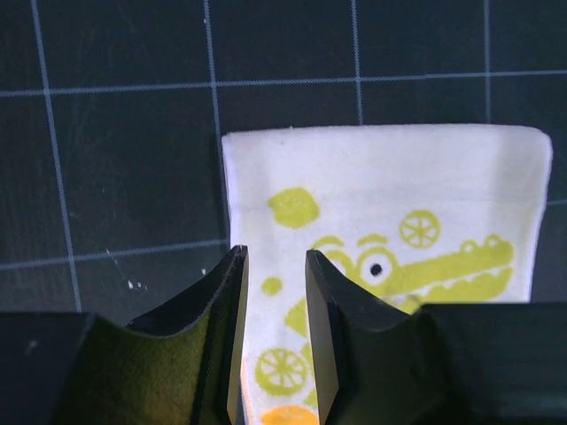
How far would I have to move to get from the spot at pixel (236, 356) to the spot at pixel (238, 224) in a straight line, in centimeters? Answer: Roughly 13.6 centimeters.
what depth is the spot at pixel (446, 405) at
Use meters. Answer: Roughly 0.032 meters.
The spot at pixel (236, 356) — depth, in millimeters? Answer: Roughly 104 millimeters.
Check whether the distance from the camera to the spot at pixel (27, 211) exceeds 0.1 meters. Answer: Yes.
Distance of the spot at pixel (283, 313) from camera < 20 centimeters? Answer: No.
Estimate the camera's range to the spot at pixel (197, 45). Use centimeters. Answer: Roughly 23.1 centimeters.
